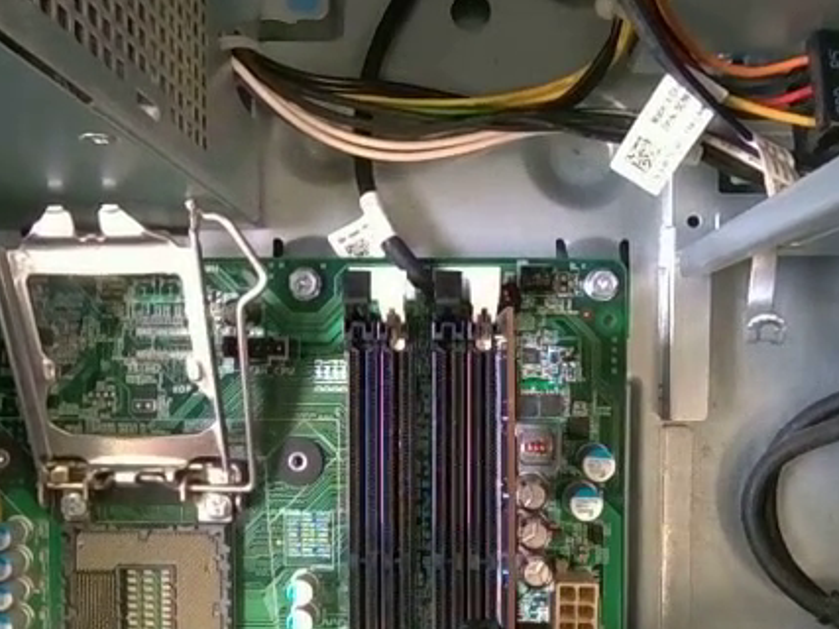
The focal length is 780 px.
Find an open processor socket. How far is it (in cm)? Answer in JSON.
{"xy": [150, 604], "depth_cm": 19.2}
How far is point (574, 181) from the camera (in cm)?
19.9
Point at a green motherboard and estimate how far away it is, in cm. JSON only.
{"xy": [122, 378], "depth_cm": 19.1}
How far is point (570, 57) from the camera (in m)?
0.196
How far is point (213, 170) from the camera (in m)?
0.161
